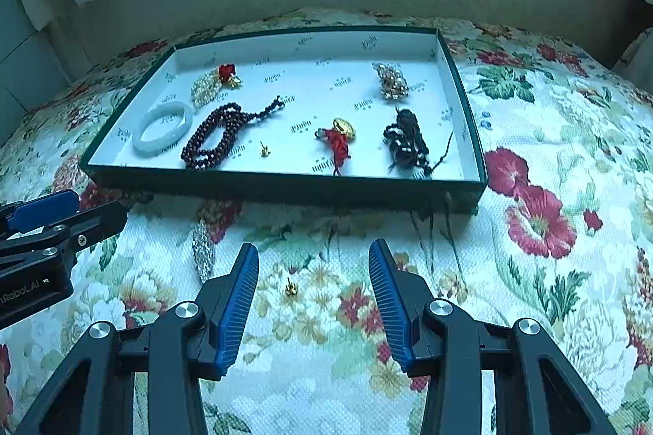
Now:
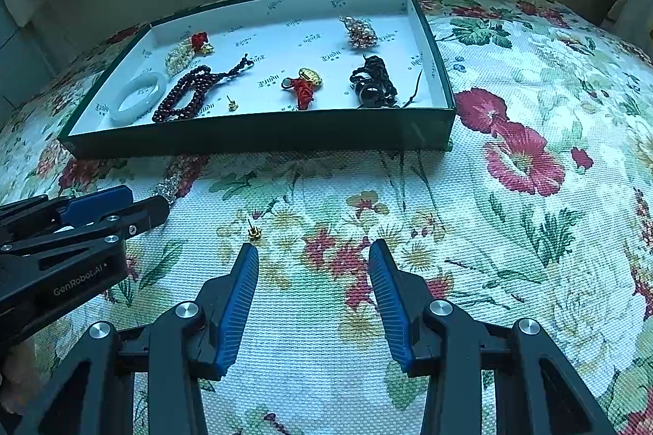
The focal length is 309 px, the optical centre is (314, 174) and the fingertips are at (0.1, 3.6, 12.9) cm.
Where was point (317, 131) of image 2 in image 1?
[353, 189]
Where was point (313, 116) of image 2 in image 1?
[352, 181]
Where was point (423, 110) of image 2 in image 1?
[457, 182]
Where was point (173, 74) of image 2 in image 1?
[199, 106]
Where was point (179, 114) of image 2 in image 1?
[209, 155]
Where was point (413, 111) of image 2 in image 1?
[448, 182]
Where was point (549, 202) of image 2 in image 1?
[560, 264]
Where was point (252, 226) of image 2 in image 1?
[289, 281]
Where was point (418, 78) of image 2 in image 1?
[449, 138]
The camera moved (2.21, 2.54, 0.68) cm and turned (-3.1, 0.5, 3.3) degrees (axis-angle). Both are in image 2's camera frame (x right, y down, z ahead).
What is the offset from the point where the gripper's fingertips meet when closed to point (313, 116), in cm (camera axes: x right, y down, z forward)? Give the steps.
Match in image 1: (352, 181)
Lens distortion: small
Corrected for the turn = (352, 181) rotated by (3.1, -0.5, -3.3) degrees = (349, 162)
Disparity in y = 162 − 116 = 46 px
Pixels from centre = 162 − 174 = -12 px
Depth = (focal length × move down − pixels from centre × move ahead) ÷ disparity = (309 × 2.54 − (-12) × 0.68) ÷ 46 = (784.86 − (-8.16)) ÷ 46 = 793.02 ÷ 46 = 17.2 cm
Right of the camera = (x − centre x) × depth ÷ focal length = (313 − 314) × 17.2 ÷ 309 = -0.1 cm
Down from the camera = (y − centre y) × depth ÷ focal length = (116 − 174) × 17.2 ÷ 309 = -3.2 cm
Offset = (right, down, depth) − fingertips = (-0.1, -3.2, 17.2) − (0.1, 3.6, 12.9) = (-0.2, -6.8, 4.3) cm
If I closed now, would that point be between the fingertips? no
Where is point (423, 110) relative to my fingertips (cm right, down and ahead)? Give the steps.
Match in image 1: (457, 182)
Lens distortion: too large to triangulate
Depth ≈ 15.6 cm
Right of the camera ≈ 5.9 cm
Down from the camera ≈ -3.5 cm
Offset = (right, down, depth) − fingertips = (5.9, -3.5, 15.6) − (0.1, 3.6, 12.9) = (5.8, -7.1, 2.7) cm
If I closed now, would that point be between the fingertips? no
